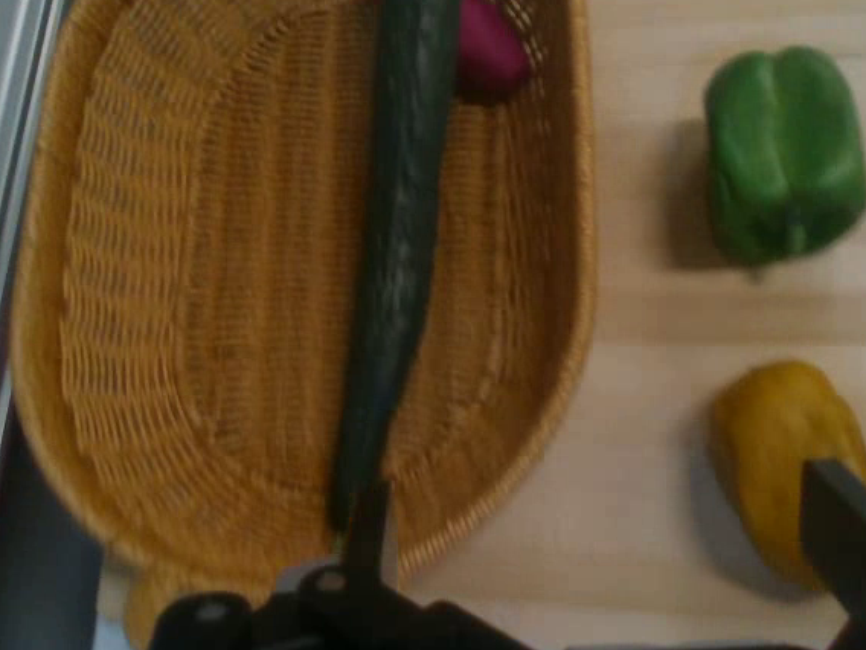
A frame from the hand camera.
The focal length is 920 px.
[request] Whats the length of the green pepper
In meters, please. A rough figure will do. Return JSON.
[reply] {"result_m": 0.09}
